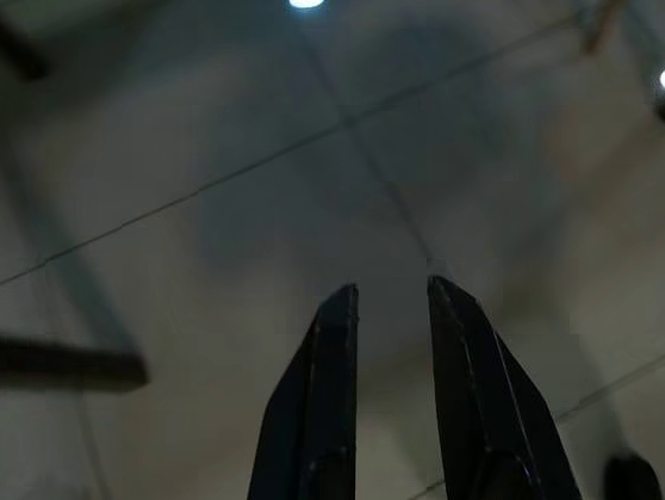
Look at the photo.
How far from the camera would you say the surface at <662, 106> is? I need it in mm. Tell me briefly.
The depth is 819 mm.
I want to know how far the surface at <584, 13> is from the camera. I need it in mm. Tell me briefly.
The camera is 881 mm from the surface at <584, 13>.
Estimate the camera's range to the surface at <91, 106>. I need it in mm. Tell me briefly.
It's roughly 914 mm from the lens.
Which is closest to the camera between the surface at <532, 456> and the surface at <427, 184>? Tell me briefly.
Going with the surface at <532, 456>.
